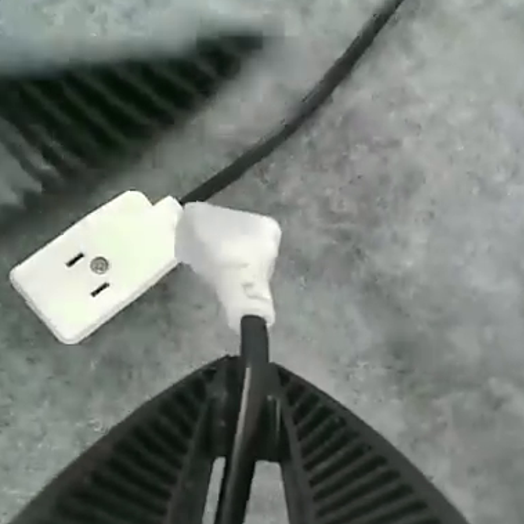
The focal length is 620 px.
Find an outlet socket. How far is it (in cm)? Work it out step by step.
Location: (91, 279)
Endpoints: (35, 313), (180, 207)
Span in pixels = sqrt((180 - 35)^2 + (313 - 207)^2) = 180 px
True span: about 5.6 cm
Distance from the camera = focal length * true span / span in pixels = 620 * 5.6 / 180 = 19.3 cm
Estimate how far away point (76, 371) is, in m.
0.218
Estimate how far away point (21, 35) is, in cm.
20.4
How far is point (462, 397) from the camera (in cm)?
23.7
